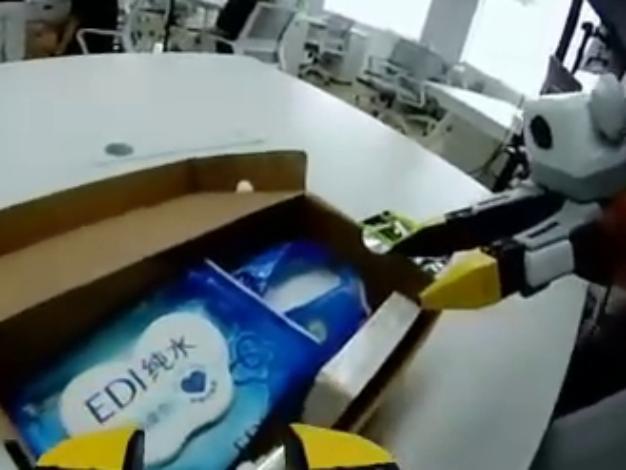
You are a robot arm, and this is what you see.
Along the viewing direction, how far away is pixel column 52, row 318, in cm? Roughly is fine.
18
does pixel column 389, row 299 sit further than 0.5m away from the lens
No
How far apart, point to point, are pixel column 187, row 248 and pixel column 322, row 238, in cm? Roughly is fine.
13
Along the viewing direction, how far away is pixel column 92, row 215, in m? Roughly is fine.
0.33
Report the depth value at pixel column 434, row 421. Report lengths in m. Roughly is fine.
0.30
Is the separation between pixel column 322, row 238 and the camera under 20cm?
No
